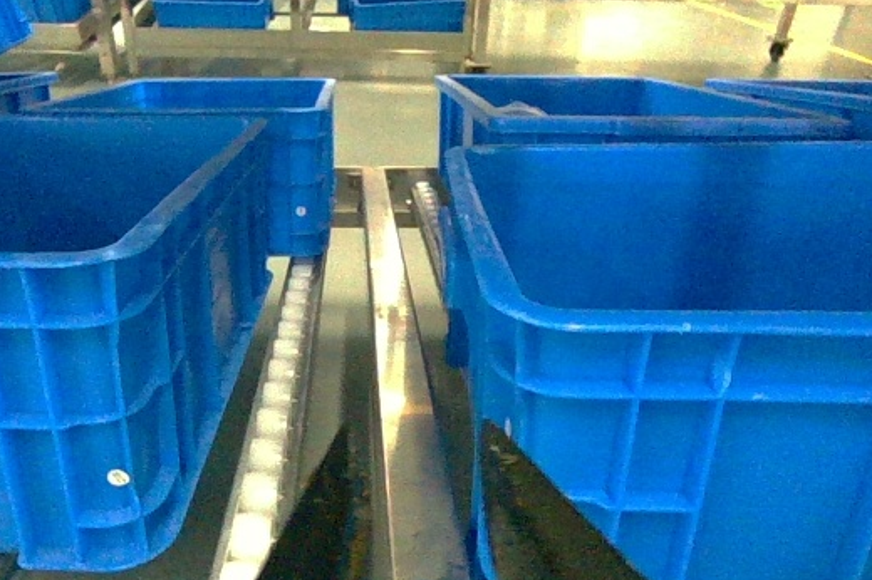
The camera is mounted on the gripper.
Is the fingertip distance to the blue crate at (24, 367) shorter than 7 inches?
no
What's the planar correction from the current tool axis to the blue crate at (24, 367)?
left: 5.8 inches, down: 4.0 inches
